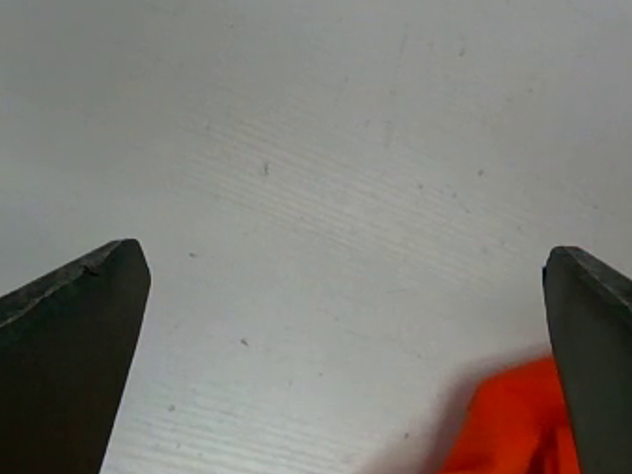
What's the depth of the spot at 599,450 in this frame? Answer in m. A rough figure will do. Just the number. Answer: 0.12
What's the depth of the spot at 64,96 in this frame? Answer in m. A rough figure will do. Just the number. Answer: 0.33
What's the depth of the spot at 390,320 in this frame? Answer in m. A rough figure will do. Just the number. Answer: 0.37
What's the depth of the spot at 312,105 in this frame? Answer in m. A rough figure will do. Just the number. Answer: 0.36
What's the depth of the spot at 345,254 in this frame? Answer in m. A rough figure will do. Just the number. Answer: 0.36
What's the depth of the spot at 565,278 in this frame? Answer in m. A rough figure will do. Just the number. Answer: 0.13
